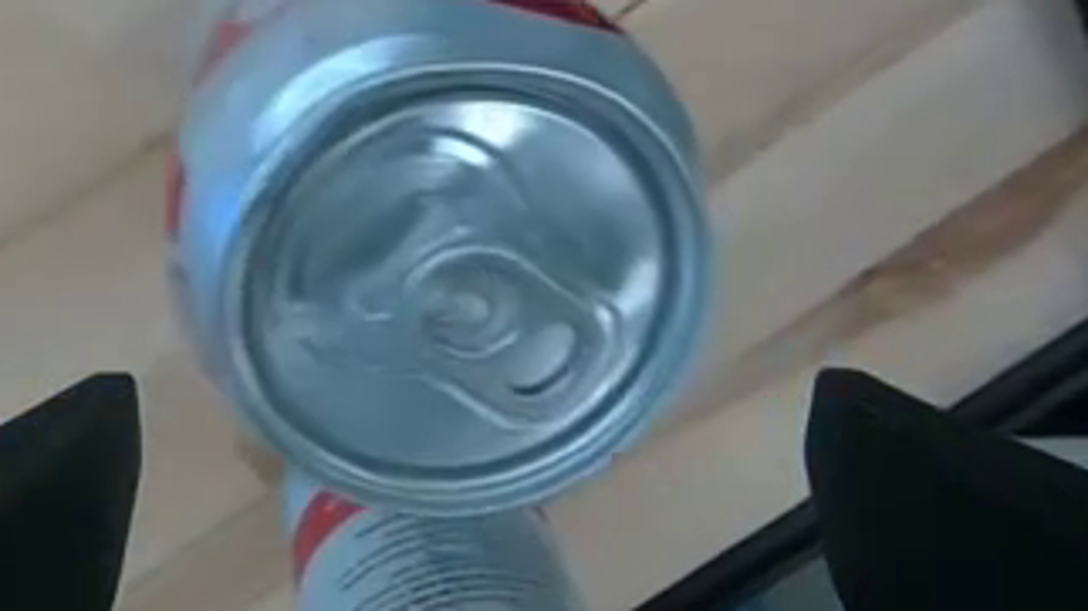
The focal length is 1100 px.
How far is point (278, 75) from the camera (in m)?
0.122
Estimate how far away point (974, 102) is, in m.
0.268
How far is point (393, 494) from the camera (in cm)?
14.2
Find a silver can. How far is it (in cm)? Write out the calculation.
Pixel: (437, 214)
Endpoints: (167, 217), (704, 217)
Span in the image = 704 - 167 = 537 px
True span ≈ 6.6 cm
Distance from the camera = focal length × true span / span in the image = 1100 × 6.6 / 537 = 13.5 cm
